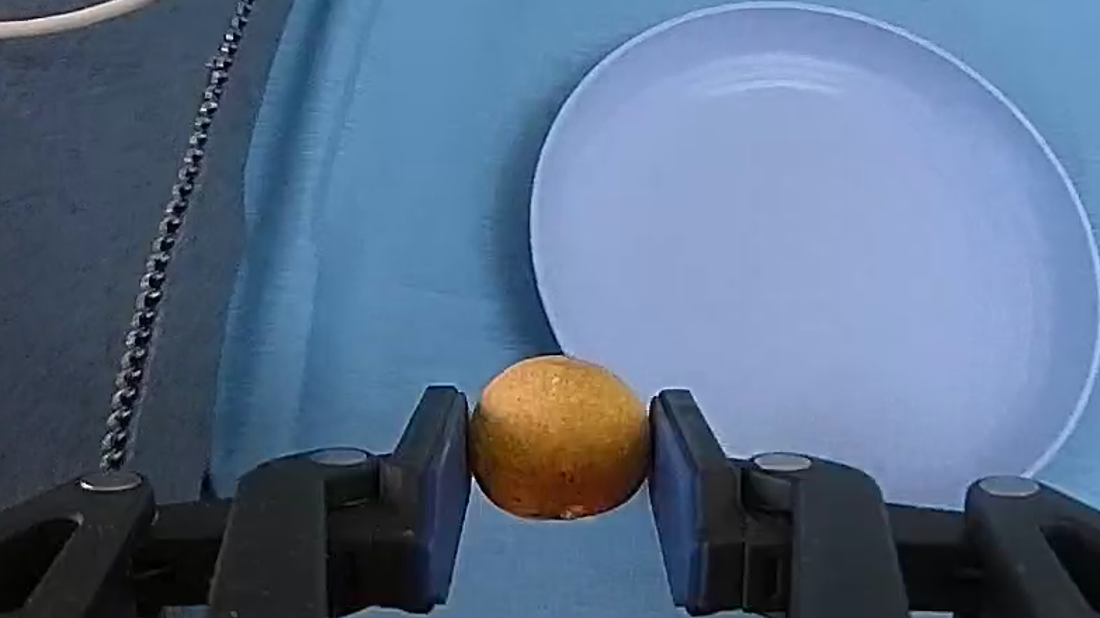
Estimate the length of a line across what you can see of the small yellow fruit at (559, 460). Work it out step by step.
True span: about 2.2 cm
Edges: (559, 357), (559, 517)
Span in the image = 517 - 357 = 160 px
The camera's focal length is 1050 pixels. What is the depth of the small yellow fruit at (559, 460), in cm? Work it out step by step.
Depth = focal length * true span / span in the image = 1050 * 2.2 / 160 = 14.4 cm
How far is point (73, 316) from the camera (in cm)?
23.3
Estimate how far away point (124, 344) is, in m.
0.256
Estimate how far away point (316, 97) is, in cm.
36.0
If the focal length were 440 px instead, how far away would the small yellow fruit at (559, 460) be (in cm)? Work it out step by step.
Depth = focal length * true span / span in the image = 440 * 2.2 / 160 = 6.1 cm
